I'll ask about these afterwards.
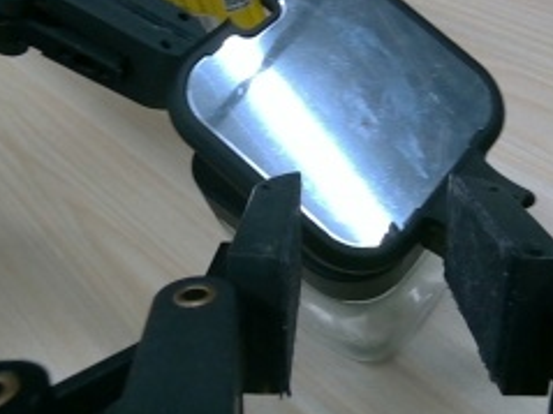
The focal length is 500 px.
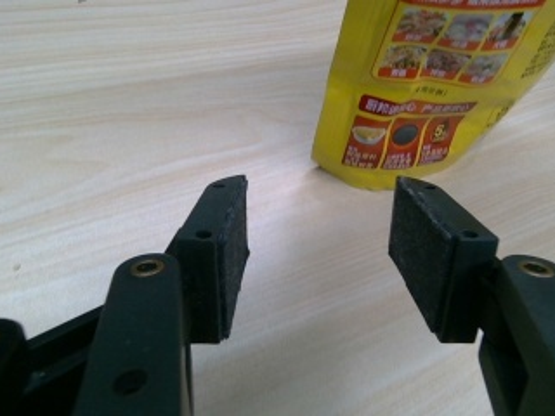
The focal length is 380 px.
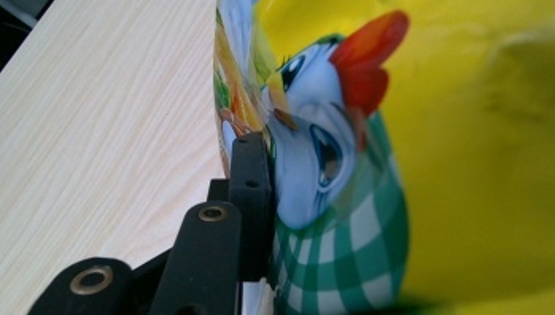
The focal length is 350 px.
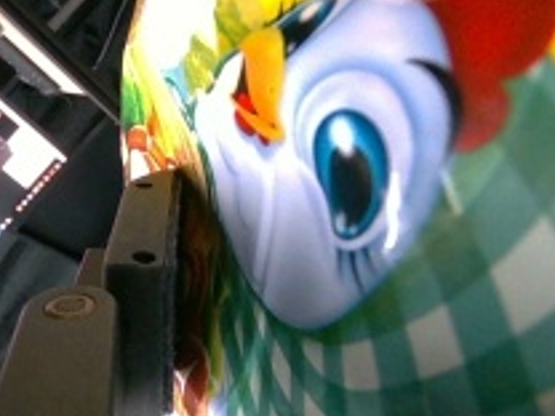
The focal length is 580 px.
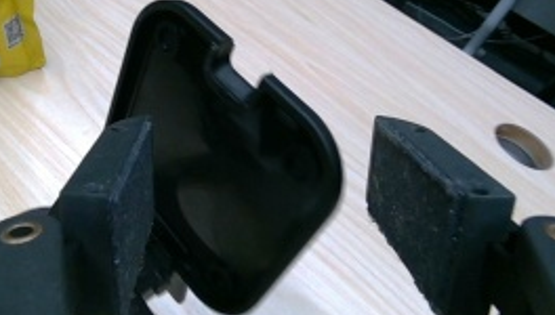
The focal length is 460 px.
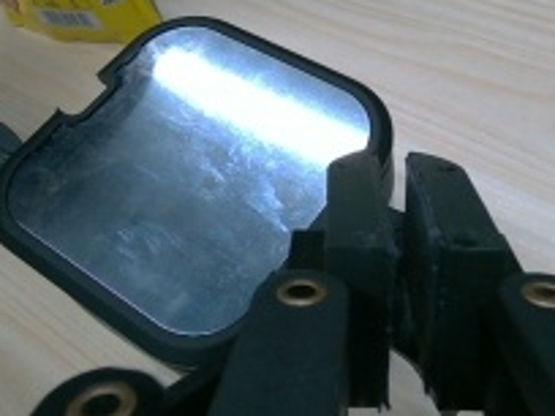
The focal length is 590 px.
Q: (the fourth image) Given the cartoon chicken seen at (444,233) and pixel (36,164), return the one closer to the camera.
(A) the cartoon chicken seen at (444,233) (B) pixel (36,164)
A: A
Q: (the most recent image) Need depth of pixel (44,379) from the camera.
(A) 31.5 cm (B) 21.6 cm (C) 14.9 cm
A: B
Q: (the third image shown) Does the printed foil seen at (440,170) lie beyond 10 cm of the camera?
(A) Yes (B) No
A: B
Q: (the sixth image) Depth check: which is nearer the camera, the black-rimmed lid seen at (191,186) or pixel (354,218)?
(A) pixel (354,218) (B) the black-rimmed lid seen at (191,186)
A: A
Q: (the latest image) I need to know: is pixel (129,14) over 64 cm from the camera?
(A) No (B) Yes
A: A
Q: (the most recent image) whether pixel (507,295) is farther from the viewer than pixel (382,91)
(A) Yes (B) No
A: B
